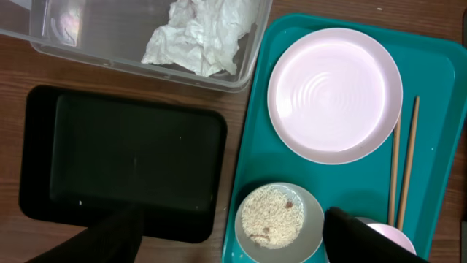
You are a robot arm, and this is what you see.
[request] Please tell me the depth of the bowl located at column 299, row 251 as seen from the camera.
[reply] Somewhere near 13.0 in.
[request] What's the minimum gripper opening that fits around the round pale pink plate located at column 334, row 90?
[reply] About 7.2 in.
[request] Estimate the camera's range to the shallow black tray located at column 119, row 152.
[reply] It's about 13.9 in away.
